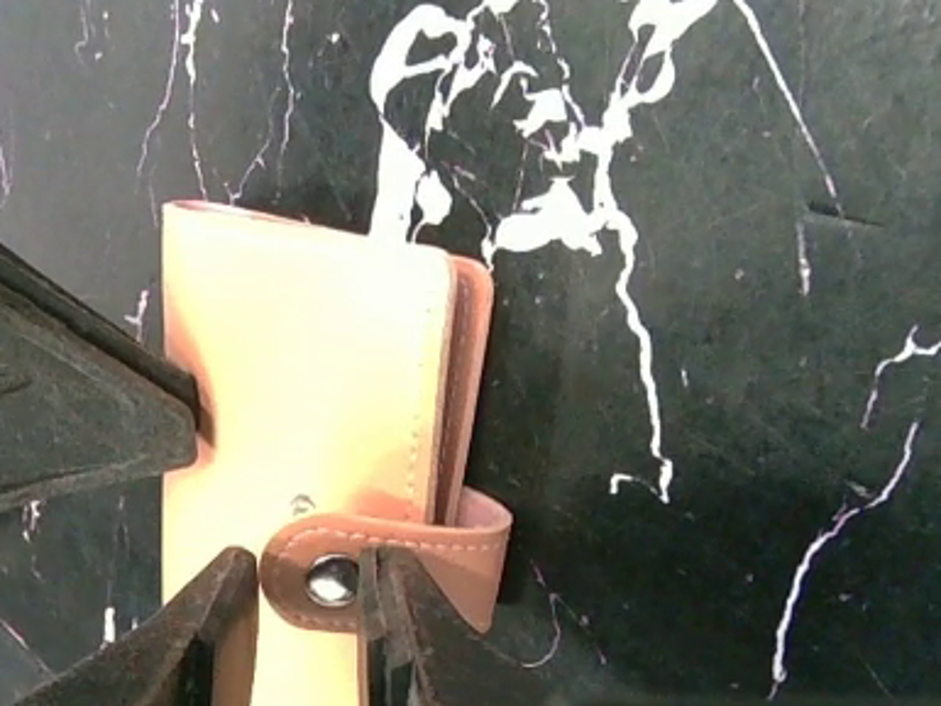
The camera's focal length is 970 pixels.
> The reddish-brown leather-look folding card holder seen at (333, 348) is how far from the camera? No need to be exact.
17 cm.
